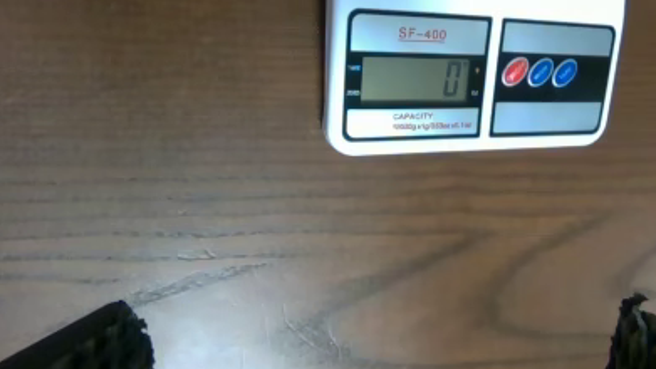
- Which way, and how far, should the hand shift sideways to be centered on the display in centimeters?
- 0.7cm right
- Compute the distance along the gripper's forward axis from the finger tips to the display. Measure in centimeters.
- 15.4cm
